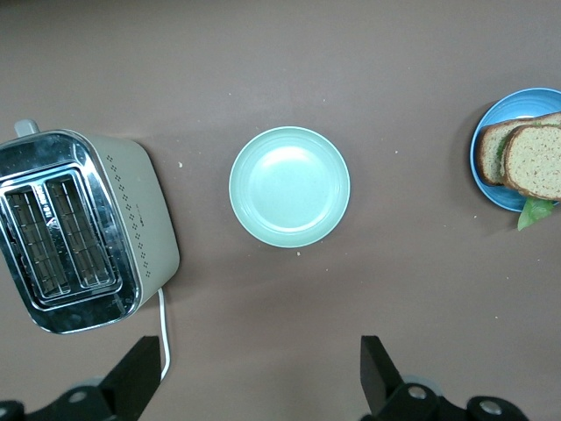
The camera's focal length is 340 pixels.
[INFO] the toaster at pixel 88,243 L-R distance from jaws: 0.236 metres to the left.
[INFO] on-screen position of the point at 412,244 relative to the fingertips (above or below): Above.
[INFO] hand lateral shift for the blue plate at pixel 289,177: 0.020 metres to the right.
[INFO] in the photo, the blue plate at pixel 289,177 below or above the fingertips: Above.
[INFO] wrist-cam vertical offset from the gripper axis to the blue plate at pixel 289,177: 0.088 metres up.
